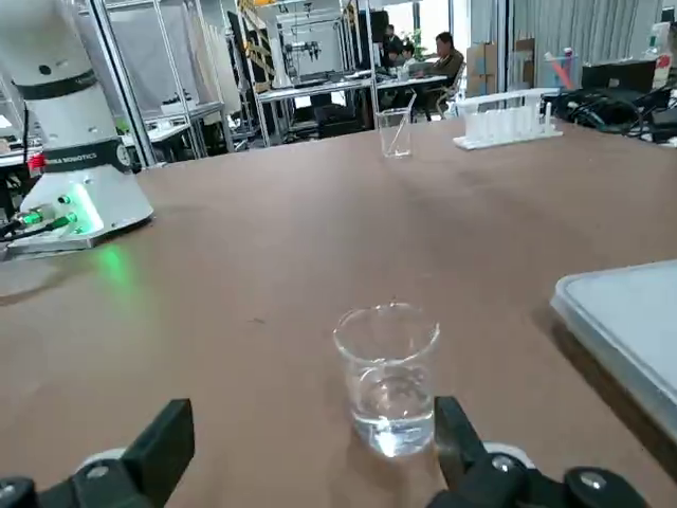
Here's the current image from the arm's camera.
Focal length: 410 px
Given point (523, 367) and point (400, 129), return the one closer to the camera. Format: JSON Answer: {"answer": "point (523, 367)"}
Which is the more faraway one, point (75, 196) or point (596, 383)? Format: JSON Answer: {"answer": "point (75, 196)"}
I need to know which is nearer the camera, point (351, 474) or point (169, 265). Format: JSON Answer: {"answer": "point (351, 474)"}
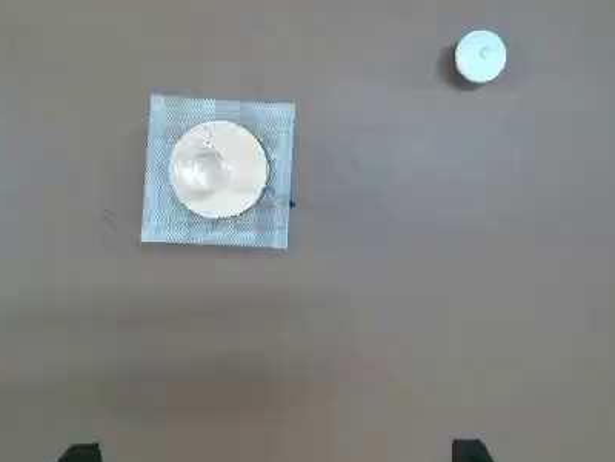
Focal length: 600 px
Given point (122, 45) and point (162, 99), return the one closer to the camera. Format: JSON Answer: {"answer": "point (162, 99)"}
